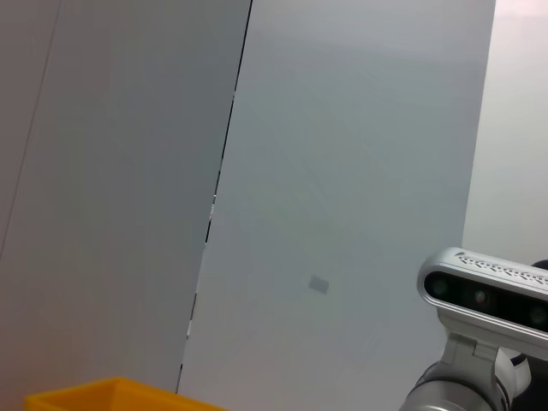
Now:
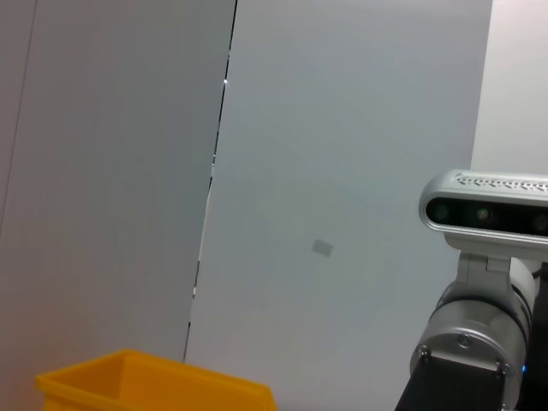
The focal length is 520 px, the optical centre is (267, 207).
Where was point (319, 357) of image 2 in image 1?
[312, 396]
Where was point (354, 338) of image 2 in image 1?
[348, 378]
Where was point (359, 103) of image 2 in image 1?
[357, 145]
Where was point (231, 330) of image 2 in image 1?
[224, 366]
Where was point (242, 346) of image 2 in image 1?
[235, 382]
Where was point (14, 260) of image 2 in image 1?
[15, 280]
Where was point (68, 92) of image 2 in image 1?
[79, 121]
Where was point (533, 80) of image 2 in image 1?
[532, 133]
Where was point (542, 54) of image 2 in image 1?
[542, 109]
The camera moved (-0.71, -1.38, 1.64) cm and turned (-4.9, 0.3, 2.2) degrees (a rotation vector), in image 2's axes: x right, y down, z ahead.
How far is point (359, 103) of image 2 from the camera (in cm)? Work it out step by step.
Same point in image 1: (357, 145)
Lens distortion: small
Without the rotation = (357, 145) rotated by (4.9, -0.3, -2.2) degrees = (352, 96)
Shift in x = 352 - 359 = -7 px, too small to triangulate
Estimated depth ~ 80.7 cm
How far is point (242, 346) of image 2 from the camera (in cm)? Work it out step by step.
Same point in image 1: (235, 382)
Lens distortion: small
Without the rotation = (235, 382) rotated by (4.9, -0.3, -2.2) degrees = (239, 335)
Shift in y = 335 - 346 = -11 px
Pixels from centre = 335 - 207 = 128 px
Depth = (focal length * move down - pixels from centre * move ahead) / shift = (520 * (-1.38) - 128 * 1.64) / (-11) = (-717.6 - 209.92) / (-11) = -927.52 / (-11) = 84.3 cm
